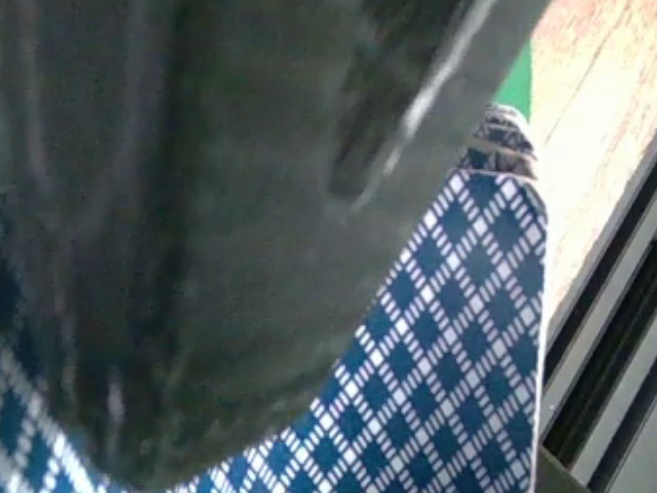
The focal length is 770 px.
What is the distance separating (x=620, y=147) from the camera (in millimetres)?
332

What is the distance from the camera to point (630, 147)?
333 mm

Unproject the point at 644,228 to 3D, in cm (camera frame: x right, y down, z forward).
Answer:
(13.8, -0.8, 33.7)

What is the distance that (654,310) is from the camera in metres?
0.334

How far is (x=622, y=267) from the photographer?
336mm

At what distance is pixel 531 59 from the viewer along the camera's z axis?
32.4 cm

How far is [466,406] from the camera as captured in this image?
0.235ft

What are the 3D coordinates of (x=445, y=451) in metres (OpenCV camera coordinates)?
(0.011, 0.019, 0.074)

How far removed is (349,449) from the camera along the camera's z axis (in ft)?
0.246

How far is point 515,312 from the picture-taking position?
6.6 cm

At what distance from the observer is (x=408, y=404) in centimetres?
7.3
